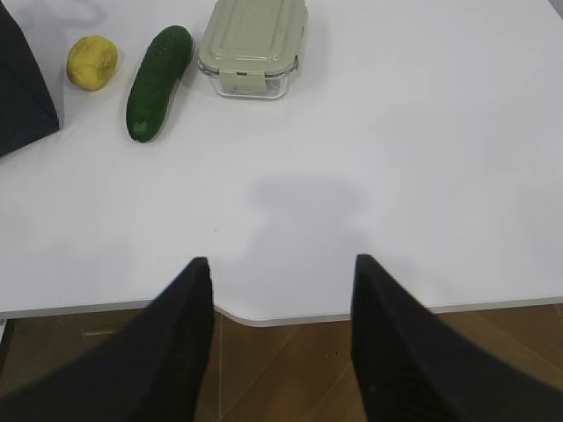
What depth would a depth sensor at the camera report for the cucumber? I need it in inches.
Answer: 17.9 inches
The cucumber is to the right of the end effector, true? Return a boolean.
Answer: False
